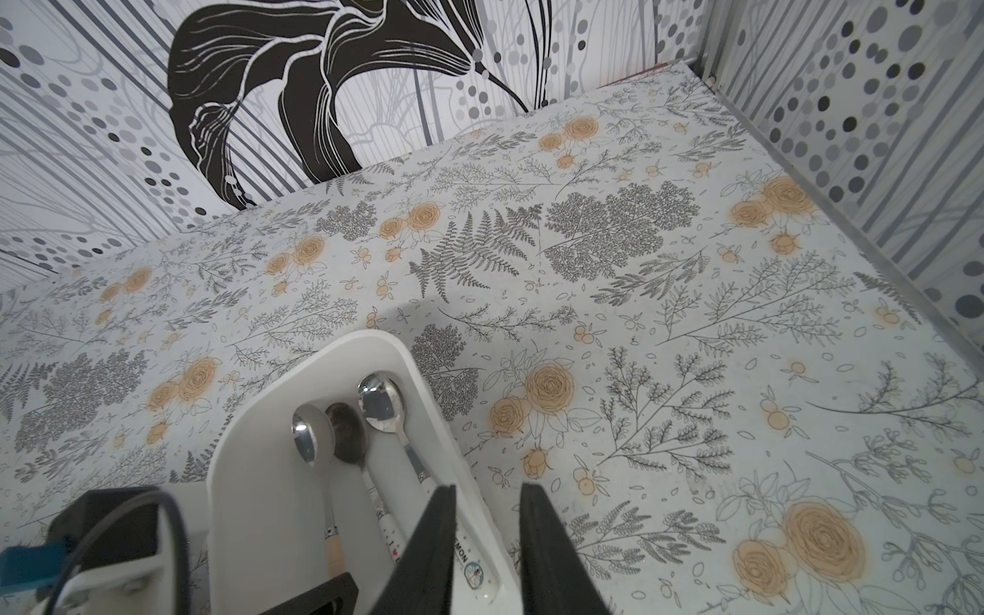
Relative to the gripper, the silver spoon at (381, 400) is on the left.
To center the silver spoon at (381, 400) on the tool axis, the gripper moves 9.0 cm left and 10.3 cm down.
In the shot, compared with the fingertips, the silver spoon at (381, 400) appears higher.
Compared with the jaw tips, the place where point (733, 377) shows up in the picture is higher.
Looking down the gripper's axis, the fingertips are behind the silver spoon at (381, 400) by 15.9 cm.
